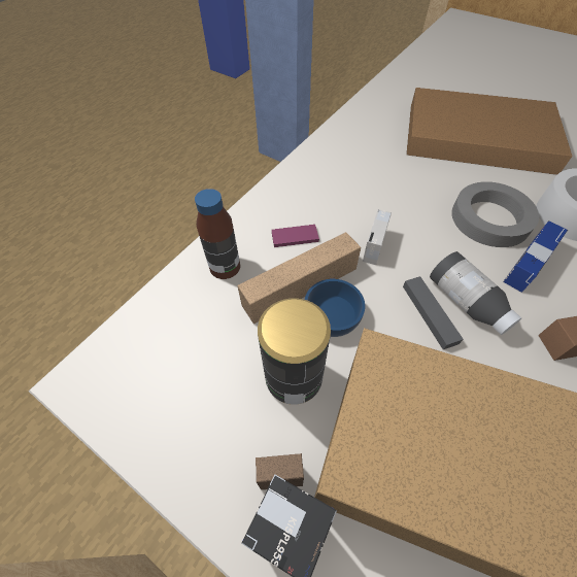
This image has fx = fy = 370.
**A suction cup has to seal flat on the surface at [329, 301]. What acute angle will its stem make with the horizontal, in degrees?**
88

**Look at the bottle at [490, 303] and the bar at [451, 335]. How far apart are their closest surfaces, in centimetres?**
1.0

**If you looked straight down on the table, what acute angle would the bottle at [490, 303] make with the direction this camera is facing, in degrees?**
31

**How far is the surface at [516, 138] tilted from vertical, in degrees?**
90

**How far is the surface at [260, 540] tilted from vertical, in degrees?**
90

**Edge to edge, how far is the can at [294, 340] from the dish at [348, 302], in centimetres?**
2.7

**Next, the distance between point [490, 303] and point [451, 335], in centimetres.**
5.7

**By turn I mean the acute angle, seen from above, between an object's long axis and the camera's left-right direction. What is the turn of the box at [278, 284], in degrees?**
32

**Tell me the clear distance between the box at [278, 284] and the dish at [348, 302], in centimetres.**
0.6

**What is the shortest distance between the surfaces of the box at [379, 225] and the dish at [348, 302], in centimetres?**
6.3

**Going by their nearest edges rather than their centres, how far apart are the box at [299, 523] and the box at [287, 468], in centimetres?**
0.7

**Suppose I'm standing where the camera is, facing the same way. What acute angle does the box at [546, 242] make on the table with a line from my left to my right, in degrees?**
47

